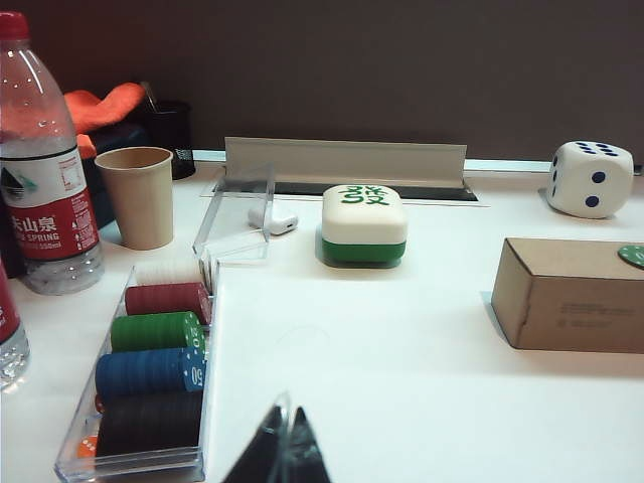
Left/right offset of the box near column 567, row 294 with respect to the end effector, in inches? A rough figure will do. Right 7 inches
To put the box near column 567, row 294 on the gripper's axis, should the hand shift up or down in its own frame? Down
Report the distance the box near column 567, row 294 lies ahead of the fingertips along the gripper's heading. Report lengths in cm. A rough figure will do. ~22 centimeters
